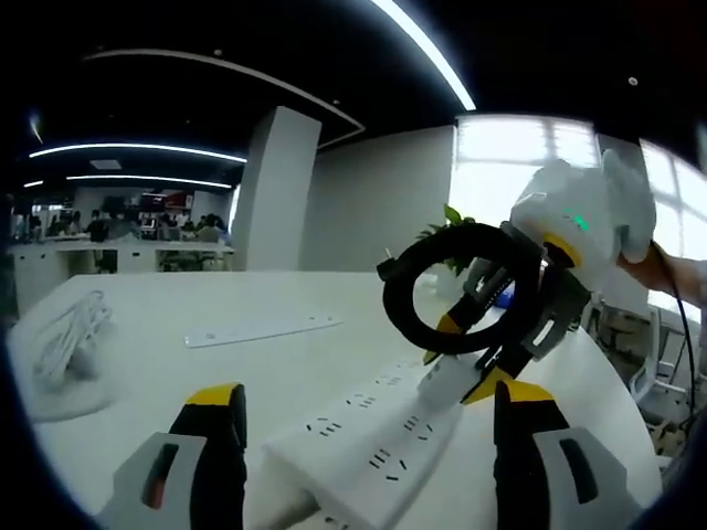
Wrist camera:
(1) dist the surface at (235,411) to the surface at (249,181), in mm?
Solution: 3012 mm.
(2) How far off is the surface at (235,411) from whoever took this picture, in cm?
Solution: 7.3 cm.
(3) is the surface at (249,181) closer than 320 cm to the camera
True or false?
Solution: True.
